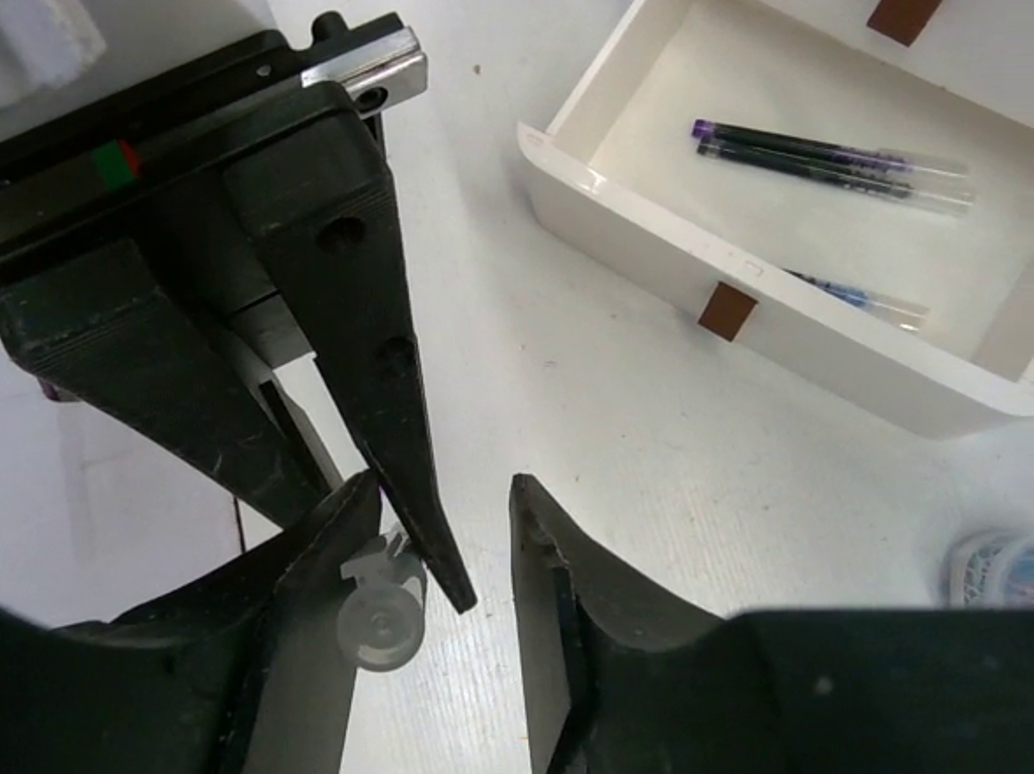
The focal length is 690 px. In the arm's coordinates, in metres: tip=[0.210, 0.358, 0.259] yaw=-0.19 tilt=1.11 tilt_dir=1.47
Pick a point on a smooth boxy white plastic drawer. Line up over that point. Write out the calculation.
Smooth boxy white plastic drawer: at (766, 83)
Spot straight below the gripper: (443, 486)
Gap right in the picture: about 0.136 m
Gap up in the picture: about 0.253 m
Picture right, in the arm's axes = (cos(yaw), sin(yaw)) = (cos(-0.19), sin(-0.19)) = (0.982, -0.189)
Picture up, in the arm's axes = (-sin(yaw), cos(yaw)) = (0.189, 0.982)
Move = gap right * picture right + gap up * picture up = 0.136 * (0.982, -0.189) + 0.253 * (0.189, 0.982) = (0.181, 0.223) m
New position = tip + move = (0.210, 0.358) + (0.181, 0.223) = (0.391, 0.581) m
Distance to move = sqrt(0.181^2 + 0.223^2) = 0.287 m
Lined up already (within 0.02 m)? 0.287 >= 0.02, so no
